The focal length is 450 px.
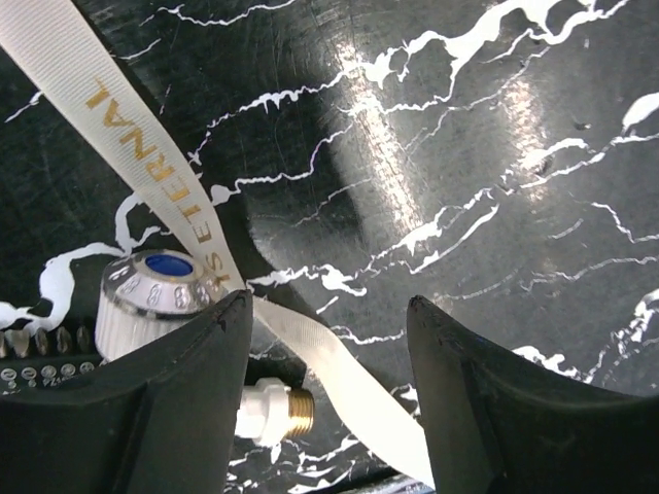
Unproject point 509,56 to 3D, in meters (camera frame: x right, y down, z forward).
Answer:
(0.062, -0.066, 0.152)

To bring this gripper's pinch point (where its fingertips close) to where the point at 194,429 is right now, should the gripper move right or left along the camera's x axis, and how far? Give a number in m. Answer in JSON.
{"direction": "left", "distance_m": 0.027}

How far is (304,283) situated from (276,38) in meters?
0.090

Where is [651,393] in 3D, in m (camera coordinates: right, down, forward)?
(0.182, 0.083, 0.246)

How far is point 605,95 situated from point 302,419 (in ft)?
0.571

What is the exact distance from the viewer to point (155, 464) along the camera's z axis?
71 millimetres

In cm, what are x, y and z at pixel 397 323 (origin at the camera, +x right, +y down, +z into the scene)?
(3.0, 3.4, 19.6)

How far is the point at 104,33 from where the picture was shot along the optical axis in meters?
0.132

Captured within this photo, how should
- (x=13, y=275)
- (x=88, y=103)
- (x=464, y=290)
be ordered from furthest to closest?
1. (x=464, y=290)
2. (x=13, y=275)
3. (x=88, y=103)

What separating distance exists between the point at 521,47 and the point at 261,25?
0.088 meters

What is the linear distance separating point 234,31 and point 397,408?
0.178 metres

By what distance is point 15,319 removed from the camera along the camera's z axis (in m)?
0.167

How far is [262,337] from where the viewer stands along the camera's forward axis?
188mm

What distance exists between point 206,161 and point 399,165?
0.068 metres

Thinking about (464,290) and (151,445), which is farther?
(464,290)

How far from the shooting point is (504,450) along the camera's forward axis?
65 mm

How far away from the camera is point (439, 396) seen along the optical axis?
0.103 metres

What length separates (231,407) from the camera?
4.72 inches

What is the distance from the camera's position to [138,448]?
6.4 centimetres

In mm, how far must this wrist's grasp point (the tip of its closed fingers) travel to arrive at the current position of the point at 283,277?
34

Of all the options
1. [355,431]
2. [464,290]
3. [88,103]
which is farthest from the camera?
[355,431]

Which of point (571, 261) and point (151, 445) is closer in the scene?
point (151, 445)

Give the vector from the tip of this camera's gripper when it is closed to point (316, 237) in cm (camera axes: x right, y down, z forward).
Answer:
(-0.4, -2.3, 2.2)

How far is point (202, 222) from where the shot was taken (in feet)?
0.524

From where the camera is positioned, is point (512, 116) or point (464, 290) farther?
point (464, 290)

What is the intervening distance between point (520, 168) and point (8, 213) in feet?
0.608

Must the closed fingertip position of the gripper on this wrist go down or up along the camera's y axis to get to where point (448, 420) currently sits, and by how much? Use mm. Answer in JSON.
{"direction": "down", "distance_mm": 18}
